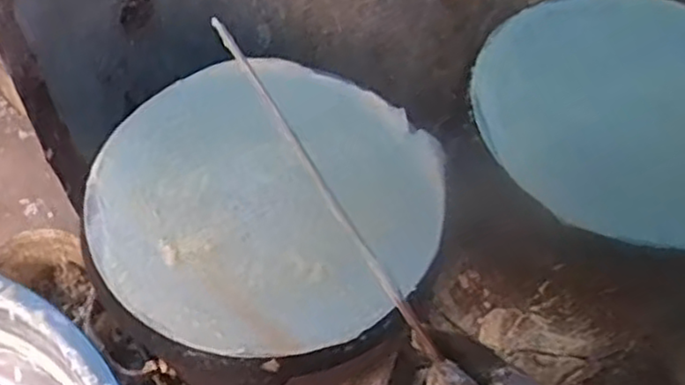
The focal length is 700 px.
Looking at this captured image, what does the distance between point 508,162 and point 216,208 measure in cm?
32.5

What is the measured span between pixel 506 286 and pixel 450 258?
0.292ft

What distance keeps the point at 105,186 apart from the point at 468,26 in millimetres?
902

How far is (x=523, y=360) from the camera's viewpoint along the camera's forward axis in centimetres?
102.9

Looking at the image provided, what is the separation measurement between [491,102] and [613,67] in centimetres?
14.2

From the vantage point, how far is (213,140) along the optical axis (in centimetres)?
78.5

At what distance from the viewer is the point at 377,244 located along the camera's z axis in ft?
2.351

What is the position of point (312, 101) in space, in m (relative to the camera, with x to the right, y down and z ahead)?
(-0.034, -0.101, 0.794)

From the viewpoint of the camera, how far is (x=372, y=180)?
0.746 meters

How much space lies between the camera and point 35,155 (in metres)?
1.682

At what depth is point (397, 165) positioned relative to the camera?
0.757 meters

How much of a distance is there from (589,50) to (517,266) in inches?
10.58

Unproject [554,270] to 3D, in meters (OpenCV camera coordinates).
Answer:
(0.250, 0.093, 0.835)

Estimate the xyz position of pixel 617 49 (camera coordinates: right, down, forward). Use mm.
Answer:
(317, -164, 837)

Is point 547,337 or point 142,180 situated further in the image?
point 547,337

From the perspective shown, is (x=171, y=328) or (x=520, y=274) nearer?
(x=171, y=328)

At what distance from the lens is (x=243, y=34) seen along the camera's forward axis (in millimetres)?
1447

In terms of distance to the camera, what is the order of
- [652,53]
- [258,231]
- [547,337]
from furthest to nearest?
[547,337] → [652,53] → [258,231]

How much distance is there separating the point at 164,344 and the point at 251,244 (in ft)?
0.429

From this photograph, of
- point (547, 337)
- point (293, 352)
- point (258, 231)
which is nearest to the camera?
point (293, 352)

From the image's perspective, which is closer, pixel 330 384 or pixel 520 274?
pixel 330 384

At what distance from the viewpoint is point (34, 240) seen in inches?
53.36

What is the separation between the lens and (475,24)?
4.598ft
